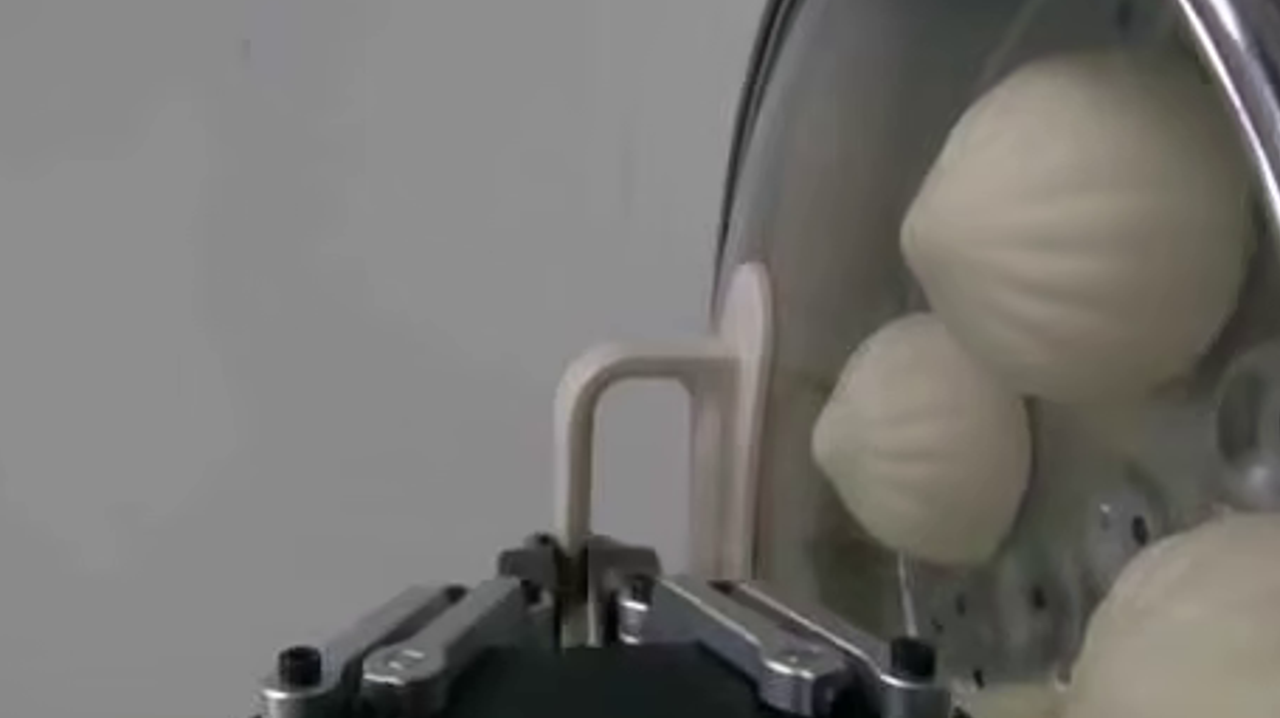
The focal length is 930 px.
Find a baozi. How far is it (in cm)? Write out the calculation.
Position in the image: (924, 440)
Opposite edges: (844, 366), (1005, 527)
Size in the image = sqrt((1005 - 844)**2 + (527 - 366)**2) = 228 px
Physical size ~ 6.5 cm
Depth = focal length * physical size / size in the image = 930 * 6.5 / 228 = 26.5 cm
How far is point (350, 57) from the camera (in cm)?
52.3
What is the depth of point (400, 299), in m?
0.55
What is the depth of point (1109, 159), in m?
0.18
